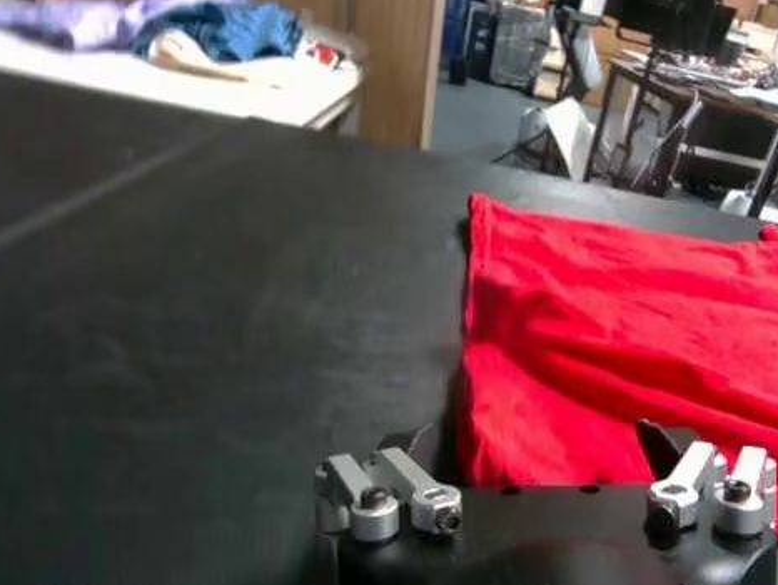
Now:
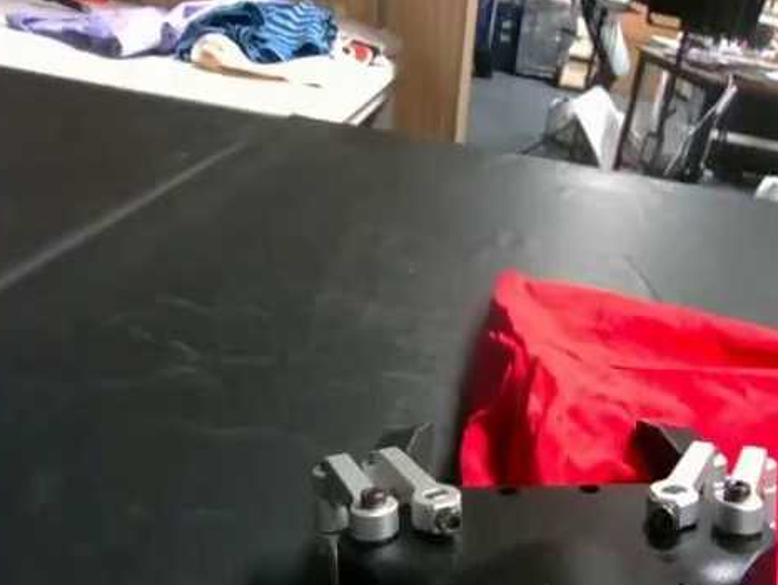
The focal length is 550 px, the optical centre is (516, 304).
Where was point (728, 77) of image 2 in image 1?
[694, 92]
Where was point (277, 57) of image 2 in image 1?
[238, 57]
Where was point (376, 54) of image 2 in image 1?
[342, 58]
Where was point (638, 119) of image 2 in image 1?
[609, 131]
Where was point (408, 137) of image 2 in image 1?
[371, 142]
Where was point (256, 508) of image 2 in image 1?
[176, 508]
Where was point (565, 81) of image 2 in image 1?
[538, 91]
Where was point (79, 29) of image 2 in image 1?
[29, 22]
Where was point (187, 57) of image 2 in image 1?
[145, 54]
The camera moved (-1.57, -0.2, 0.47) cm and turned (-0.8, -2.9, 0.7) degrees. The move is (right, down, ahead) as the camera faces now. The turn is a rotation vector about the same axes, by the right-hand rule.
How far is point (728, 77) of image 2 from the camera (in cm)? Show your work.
Match in image 1: (694, 92)
Lens distortion: small
With the camera's turn undone = (694, 92) rotated by (0.8, 2.9, -0.7) degrees = (724, 77)
Disparity in x = 724 - 728 = -4 px, too small to triangulate
Depth ≈ 205.7 cm
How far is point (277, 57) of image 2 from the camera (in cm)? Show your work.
Match in image 1: (238, 57)
Lens distortion: small
With the camera's turn undone = (238, 57) rotated by (0.8, 2.9, -0.7) degrees = (268, 57)
Disparity in x = 268 - 277 = -9 px, too small to triangulate
Depth ≈ 72.0 cm
